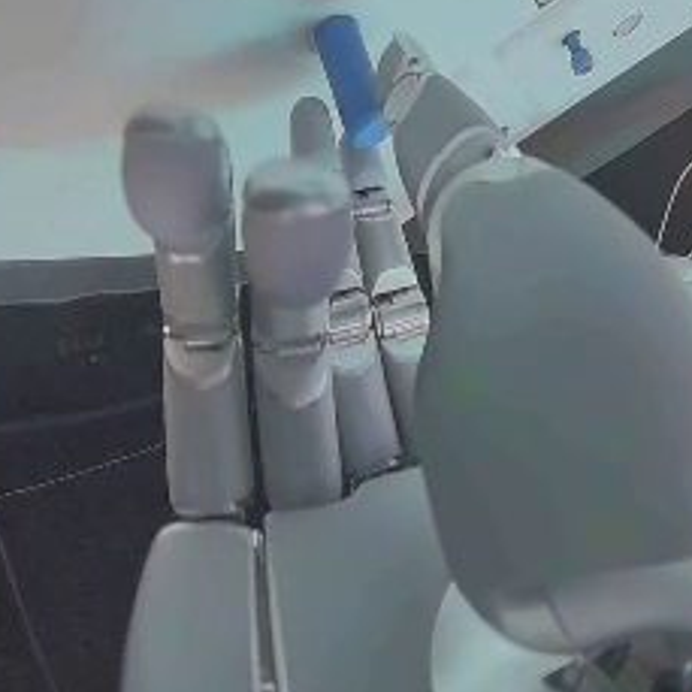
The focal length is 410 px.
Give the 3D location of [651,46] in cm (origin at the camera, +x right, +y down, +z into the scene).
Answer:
(24.1, -18.9, 22.3)

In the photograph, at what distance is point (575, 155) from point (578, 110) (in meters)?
0.173

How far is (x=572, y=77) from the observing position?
23.4cm

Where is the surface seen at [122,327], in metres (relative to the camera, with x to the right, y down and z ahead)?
(-0.447, -0.008, 0.786)

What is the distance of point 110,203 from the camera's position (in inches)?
7.93

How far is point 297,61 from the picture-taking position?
0.149 meters

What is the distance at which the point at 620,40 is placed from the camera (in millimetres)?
200

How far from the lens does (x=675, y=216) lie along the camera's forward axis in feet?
1.822

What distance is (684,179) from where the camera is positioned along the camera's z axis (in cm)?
52.3

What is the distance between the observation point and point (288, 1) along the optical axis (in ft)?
0.394

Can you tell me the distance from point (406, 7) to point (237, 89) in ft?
0.243

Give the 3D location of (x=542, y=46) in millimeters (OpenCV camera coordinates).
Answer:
(109, -138, 187)

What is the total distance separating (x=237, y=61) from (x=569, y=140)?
40.2 cm

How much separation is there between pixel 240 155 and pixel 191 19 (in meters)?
0.083

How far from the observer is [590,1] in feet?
0.503

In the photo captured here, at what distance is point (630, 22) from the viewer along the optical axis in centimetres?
17.5
